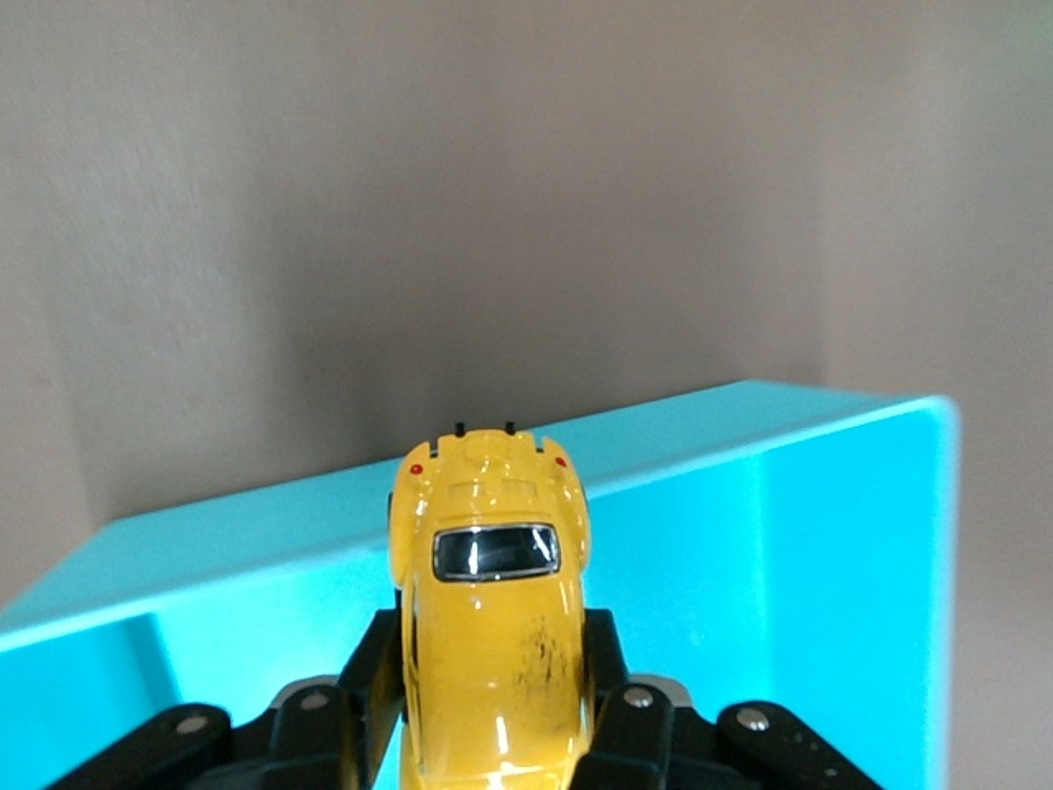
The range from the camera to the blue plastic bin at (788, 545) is 333 mm.
